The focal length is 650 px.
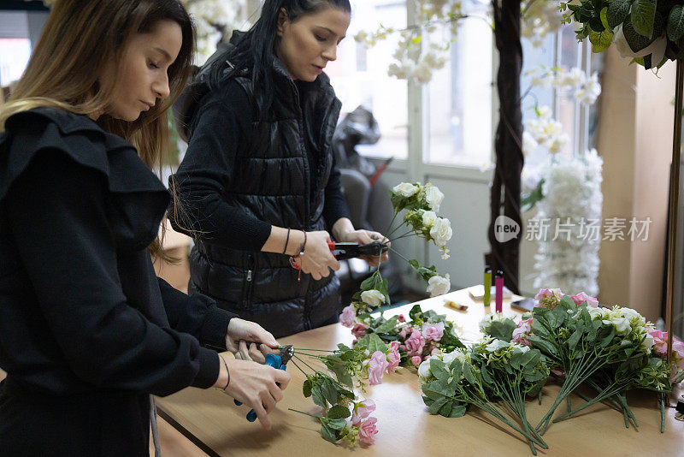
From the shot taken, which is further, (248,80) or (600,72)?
(600,72)

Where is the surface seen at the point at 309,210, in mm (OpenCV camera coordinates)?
(-93, -52, 1829)

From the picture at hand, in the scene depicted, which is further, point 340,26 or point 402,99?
point 402,99

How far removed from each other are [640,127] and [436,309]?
2040 mm

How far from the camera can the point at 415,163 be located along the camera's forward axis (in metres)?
4.86

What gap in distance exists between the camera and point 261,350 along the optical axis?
1.30m

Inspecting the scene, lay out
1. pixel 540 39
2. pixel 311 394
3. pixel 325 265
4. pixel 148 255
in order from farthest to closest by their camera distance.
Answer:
pixel 540 39 → pixel 325 265 → pixel 311 394 → pixel 148 255

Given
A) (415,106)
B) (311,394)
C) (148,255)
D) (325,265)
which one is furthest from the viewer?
(415,106)

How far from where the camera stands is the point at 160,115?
4.06ft

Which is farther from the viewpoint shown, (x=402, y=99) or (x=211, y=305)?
(x=402, y=99)

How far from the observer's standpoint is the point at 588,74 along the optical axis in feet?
11.8

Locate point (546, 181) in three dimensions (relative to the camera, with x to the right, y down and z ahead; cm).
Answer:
(106, -24, 336)

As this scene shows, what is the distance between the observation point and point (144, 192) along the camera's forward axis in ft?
2.99

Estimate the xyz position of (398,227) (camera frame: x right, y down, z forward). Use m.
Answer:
(0.15, 0.00, 1.72)

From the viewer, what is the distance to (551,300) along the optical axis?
5.00 feet

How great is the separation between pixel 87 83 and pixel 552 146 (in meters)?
2.75

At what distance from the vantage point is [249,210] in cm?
176

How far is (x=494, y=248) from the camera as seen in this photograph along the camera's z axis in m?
2.54

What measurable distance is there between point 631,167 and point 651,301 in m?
0.76

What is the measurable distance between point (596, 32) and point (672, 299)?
581 mm

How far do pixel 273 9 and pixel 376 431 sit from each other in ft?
3.63

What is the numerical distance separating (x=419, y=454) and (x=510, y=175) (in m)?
1.55

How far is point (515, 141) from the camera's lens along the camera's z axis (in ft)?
8.03
